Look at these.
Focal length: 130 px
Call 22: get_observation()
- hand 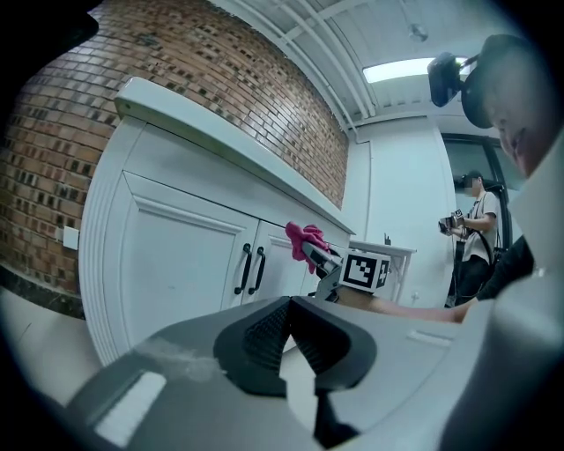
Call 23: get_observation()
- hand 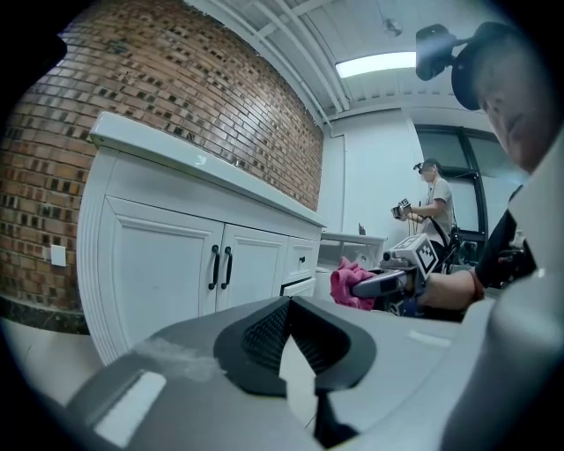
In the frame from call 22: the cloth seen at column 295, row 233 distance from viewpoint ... 33.0 centimeters
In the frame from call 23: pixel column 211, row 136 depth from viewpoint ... 67.7 centimeters
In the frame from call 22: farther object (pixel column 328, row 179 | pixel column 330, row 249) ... Pixel column 328, row 179
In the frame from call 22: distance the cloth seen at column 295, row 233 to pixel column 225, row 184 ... 19.7 centimeters
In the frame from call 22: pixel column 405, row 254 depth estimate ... 75.2 centimeters
